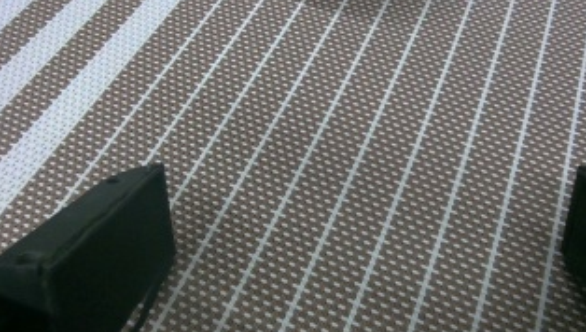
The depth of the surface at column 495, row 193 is 9.9 centimeters.
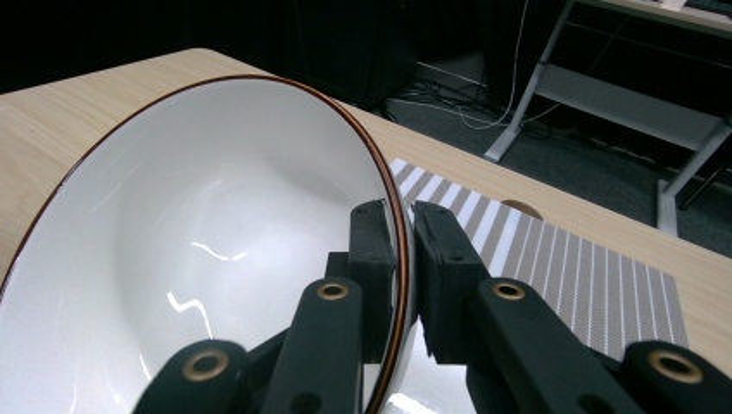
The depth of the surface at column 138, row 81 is 48.4 centimeters.
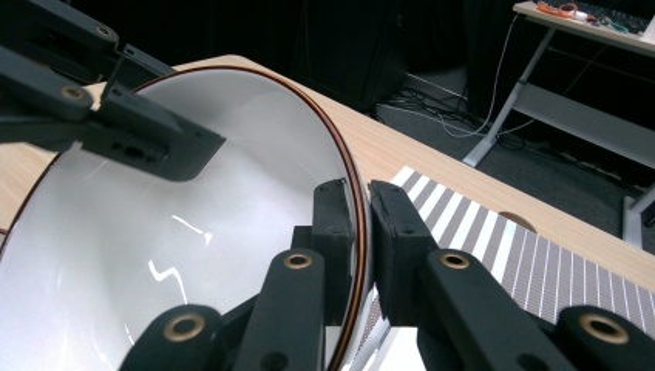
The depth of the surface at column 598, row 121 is 156.7 centimeters.
